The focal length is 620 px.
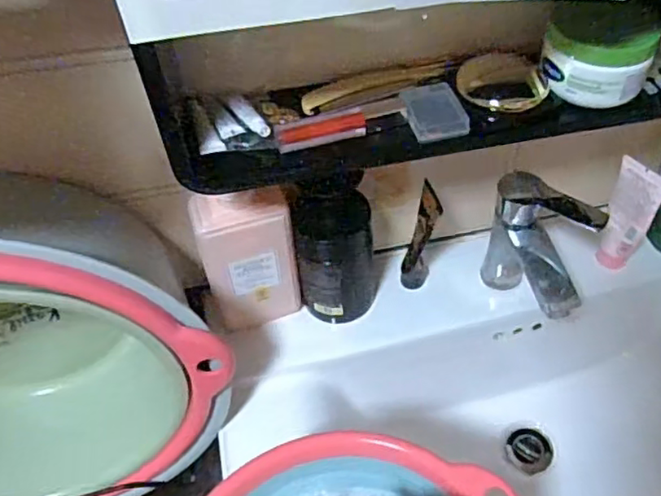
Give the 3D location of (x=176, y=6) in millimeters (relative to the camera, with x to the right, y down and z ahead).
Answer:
(-83, -133, 347)

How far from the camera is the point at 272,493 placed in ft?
1.75

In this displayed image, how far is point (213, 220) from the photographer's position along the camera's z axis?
1.911 ft

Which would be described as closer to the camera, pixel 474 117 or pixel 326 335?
pixel 474 117

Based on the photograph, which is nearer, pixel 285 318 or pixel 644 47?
pixel 644 47

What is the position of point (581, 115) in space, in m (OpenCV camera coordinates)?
(0.225, -0.119, 0.526)

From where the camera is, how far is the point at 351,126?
49.6 cm

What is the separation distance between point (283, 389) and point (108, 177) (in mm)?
278

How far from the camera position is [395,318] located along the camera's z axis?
0.75 meters

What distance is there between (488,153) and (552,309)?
0.700 feet

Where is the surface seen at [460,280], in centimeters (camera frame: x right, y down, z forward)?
(16.5, 4.1, 76.0)

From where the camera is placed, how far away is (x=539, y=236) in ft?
2.09

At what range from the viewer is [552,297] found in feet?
2.00

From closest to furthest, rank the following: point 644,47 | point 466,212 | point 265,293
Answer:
point 644,47 → point 265,293 → point 466,212

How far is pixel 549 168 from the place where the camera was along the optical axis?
0.72 meters

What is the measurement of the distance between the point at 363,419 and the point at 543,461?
0.779ft

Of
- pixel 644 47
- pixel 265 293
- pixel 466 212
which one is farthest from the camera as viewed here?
pixel 466 212

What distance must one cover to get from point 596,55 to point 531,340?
0.46 meters

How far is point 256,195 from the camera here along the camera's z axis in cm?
58.2

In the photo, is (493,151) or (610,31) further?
(493,151)

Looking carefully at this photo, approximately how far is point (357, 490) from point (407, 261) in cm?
27.8

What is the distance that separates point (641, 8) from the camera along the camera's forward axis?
1.568ft
